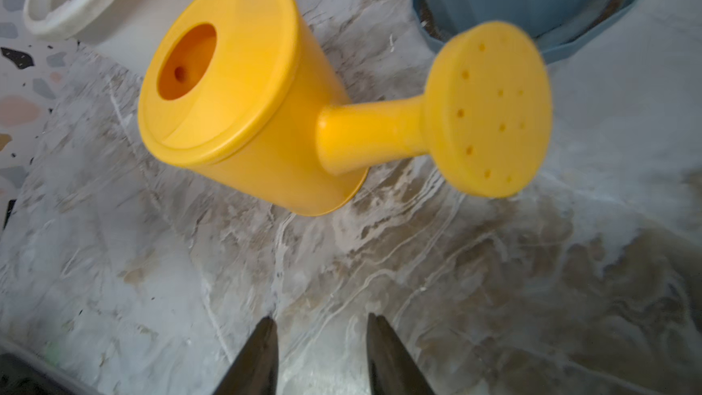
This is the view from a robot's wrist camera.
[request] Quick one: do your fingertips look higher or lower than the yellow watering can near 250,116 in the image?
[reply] lower
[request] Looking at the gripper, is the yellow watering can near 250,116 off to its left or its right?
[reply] left
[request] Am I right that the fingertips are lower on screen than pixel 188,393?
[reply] no
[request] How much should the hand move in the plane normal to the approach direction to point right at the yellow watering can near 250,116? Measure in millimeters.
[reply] 30 left, 60 up
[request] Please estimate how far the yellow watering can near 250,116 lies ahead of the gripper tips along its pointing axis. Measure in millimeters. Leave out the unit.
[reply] 42
